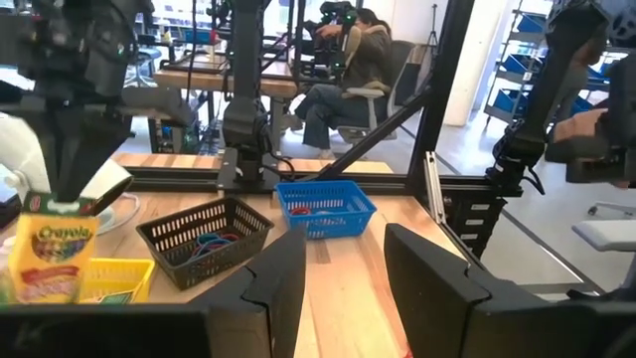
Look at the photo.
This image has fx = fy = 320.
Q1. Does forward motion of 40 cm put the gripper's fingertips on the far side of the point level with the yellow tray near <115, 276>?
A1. Yes.

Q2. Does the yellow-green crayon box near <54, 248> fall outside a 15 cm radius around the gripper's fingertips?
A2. Yes.

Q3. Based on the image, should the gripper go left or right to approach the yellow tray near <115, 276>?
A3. left

